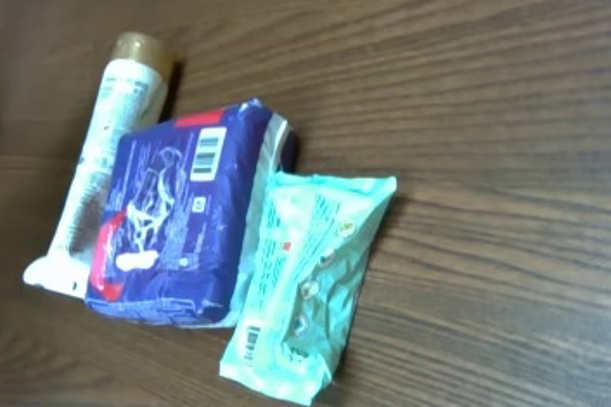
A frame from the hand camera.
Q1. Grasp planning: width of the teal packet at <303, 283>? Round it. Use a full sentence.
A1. For the teal packet at <303, 283>, the width is 6 centimeters.

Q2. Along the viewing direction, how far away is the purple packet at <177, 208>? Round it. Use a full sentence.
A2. Seen from the camera, the purple packet at <177, 208> lies at a depth of 33 centimeters.

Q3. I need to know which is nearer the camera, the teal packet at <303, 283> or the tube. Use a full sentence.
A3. In the comparison between the teal packet at <303, 283> and the tube, the closer to the camera is the teal packet.

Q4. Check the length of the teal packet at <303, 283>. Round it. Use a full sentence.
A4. Tip to tip, the teal packet at <303, 283> measures about 12 centimeters.

